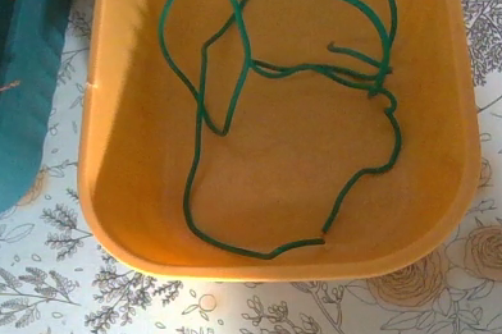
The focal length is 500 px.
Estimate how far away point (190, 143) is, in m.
0.282
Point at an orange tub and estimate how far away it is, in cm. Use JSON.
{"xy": [299, 173], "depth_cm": 26.1}
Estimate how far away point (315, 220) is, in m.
0.252
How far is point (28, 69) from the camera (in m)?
0.274
